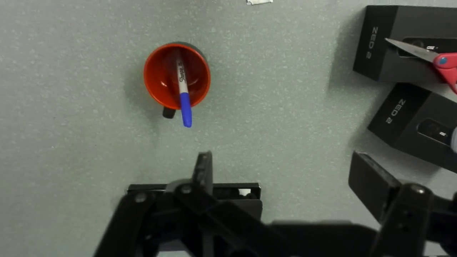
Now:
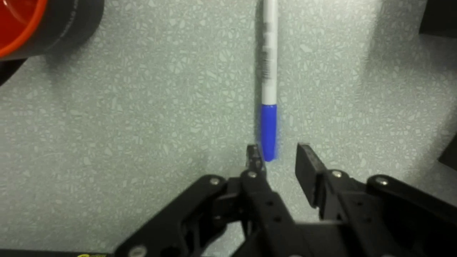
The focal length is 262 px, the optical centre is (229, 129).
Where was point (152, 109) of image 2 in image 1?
[227, 112]
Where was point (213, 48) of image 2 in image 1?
[256, 83]
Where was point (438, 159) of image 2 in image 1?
[367, 127]
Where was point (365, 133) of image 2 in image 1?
[329, 117]
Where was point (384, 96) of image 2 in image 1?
[338, 100]
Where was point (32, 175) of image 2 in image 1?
[170, 146]
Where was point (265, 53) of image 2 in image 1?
moved
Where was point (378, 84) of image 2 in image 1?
[335, 94]
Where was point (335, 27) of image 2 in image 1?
[313, 70]
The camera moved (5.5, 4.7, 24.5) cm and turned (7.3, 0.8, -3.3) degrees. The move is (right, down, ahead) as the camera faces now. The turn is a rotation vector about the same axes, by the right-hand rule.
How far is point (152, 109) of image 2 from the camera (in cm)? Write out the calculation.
In image 1: (227, 112)
Lens distortion: small
Corrected for the turn = (227, 112) rotated by (-7.3, -0.8, 3.3) degrees = (223, 145)
Parallax in x = 223 − 152 = 71 px
Pixels from centre = 223 − 229 = -6 px
Depth = (focal length × move right − pixels from centre × move ahead) / parallax = (262 × 5.5 − (-6) × 24.5) / 71 = (1441 − (-147)) / 71 = 1588 / 71 = 22.4 cm
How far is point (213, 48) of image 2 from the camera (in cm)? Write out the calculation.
In image 1: (256, 83)
Lens distortion: small
Corrected for the turn = (256, 83) rotated by (-7.3, -0.8, 3.3) degrees = (254, 118)
Parallax in y = 118 − 48 = 70 px
Pixels from centre = 118 − 129 = -11 px
Depth = (focal length × move down − pixels from centre × move ahead) / parallax = (262 × 4.7 − (-11) × 24.5) / 70 = (1231.4 − (-269.5)) / 70 = 1500.9 / 70 = 21.4 cm
